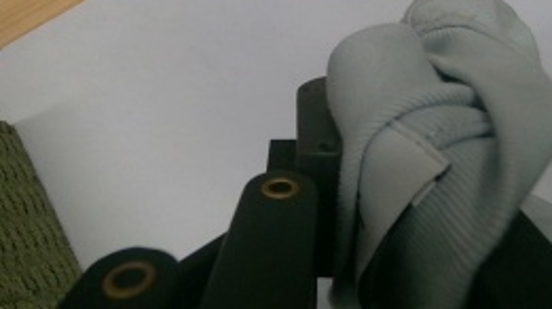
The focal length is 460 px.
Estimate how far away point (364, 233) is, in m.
0.079
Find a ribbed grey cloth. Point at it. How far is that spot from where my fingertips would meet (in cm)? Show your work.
Where the fingertips would meet: at (337, 115), depth ≈ 11.2 cm
Ribbed grey cloth: at (447, 106), depth ≈ 7.6 cm
Forward = object depth - fingertip depth = 7.6 - 11.2 = -3.6 cm
Right of the fingertips ≈ 1.5 cm
Down from the fingertips ≈ -0.4 cm
Total distance = sqrt(forward^2 + right^2 + down^2) = sqrt((-3.6)^2 + 1.5^2 + (-0.4)^2) = 3.9 cm
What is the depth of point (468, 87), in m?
0.078
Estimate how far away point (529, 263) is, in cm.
5.9
